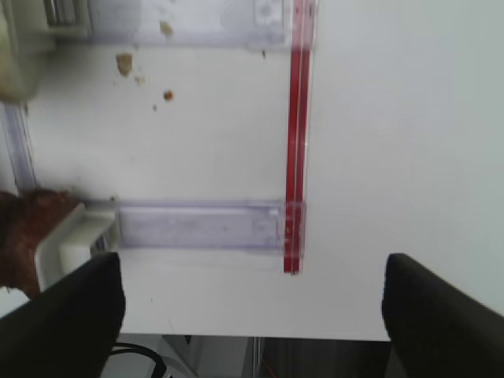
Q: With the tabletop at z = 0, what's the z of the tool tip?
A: 5 inches.
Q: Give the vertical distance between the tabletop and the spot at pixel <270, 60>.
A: 0 inches.
